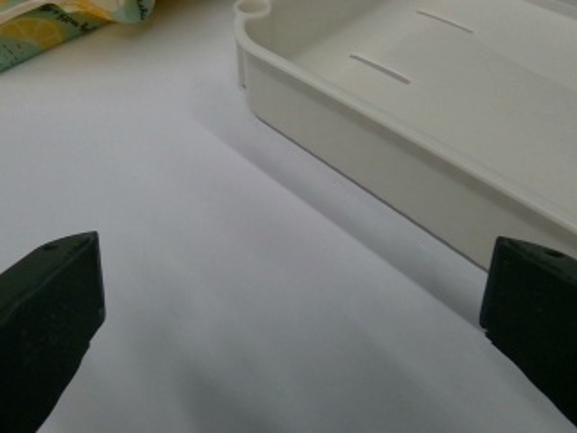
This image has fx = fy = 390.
Which of the spot at pixel [527, 161] and the spot at pixel [217, 352] is at the front, depth-wise?
Answer:
spot at pixel [217, 352]
How far off is the spot at pixel [219, 304] from whoever took this picture? Measure in cm. Round it. Just the number.
Answer:
13
For this image, determine the depth of the spot at pixel [384, 147]. Measure in cm. Round it. Just the number.
Answer:
13
Work out whether the spot at pixel [188, 177] or the spot at pixel [107, 273] is the more distant one.
Answer:
spot at pixel [188, 177]
